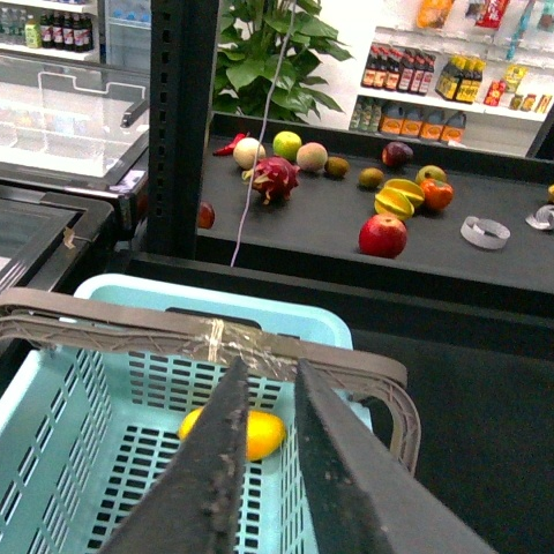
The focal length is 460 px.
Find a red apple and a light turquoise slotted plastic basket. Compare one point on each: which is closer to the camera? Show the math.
Red apple: pixel (381, 239), depth ~ 94.9 cm
Light turquoise slotted plastic basket: pixel (79, 438), depth ~ 46.8 cm
Compare the depths: 46.8 < 94.9
Answer: light turquoise slotted plastic basket
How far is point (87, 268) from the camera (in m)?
0.631
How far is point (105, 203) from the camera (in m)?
0.710
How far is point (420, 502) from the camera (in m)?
0.063
